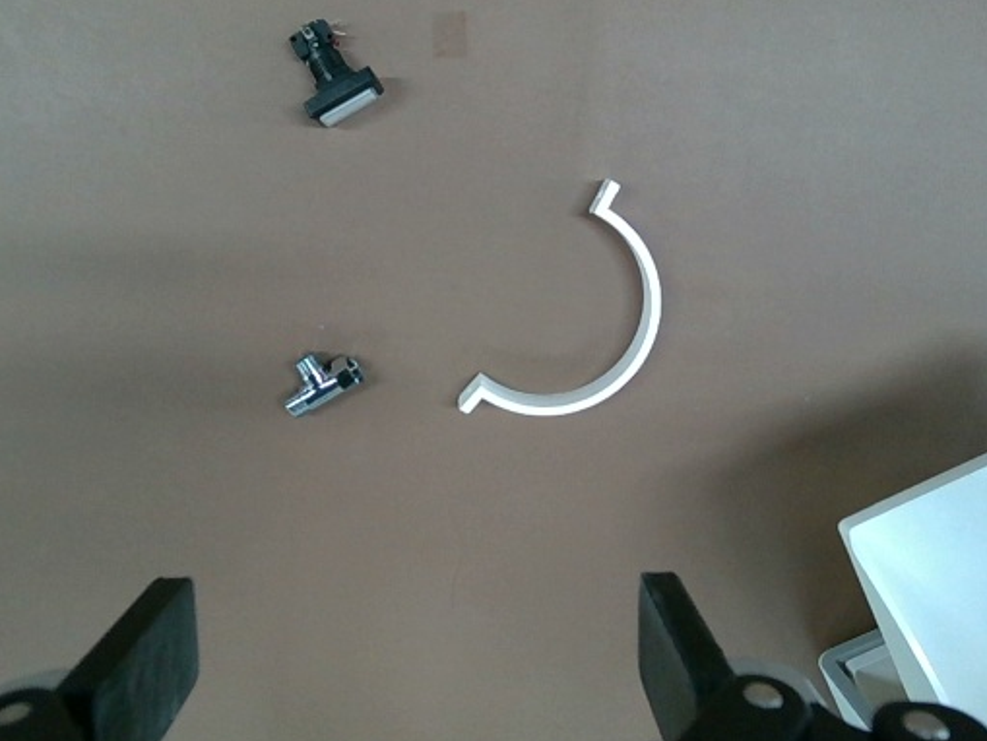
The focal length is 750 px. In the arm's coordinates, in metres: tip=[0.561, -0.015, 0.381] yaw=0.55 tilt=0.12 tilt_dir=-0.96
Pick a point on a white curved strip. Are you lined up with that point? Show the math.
White curved strip: pixel (640, 340)
Going straight down, the gripper lands at: (450, 282)
Gap right in the picture ≈ 0.136 m
Gap up in the picture ≈ -0.045 m
Picture right, in the arm's axes = (cos(yaw), sin(yaw)) = (cos(0.55), sin(0.55)) = (0.853, 0.523)
Picture up, in the arm's axes = (-sin(yaw), cos(yaw)) = (-0.523, 0.853)
Move = gap right × picture right + gap up × picture up = 0.136 × (0.853, 0.523) + (-0.045) × (-0.523, 0.853) = (0.140, 0.033) m
New position = tip + move = (0.561, -0.015) + (0.140, 0.033) = (0.701, 0.018) m
Length of the move = √(0.140² + 0.033²) = 0.144 m
Lined up (within 0.02 m)? 0.144 ≥ 0.02, so no
